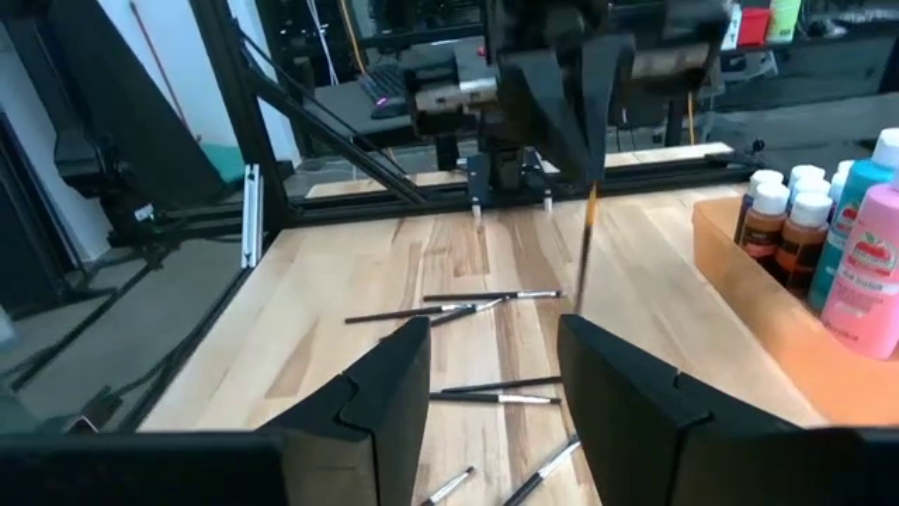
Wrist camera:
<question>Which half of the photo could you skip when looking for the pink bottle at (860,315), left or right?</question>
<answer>Left</answer>
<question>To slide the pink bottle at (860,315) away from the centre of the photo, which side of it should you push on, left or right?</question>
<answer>Left</answer>
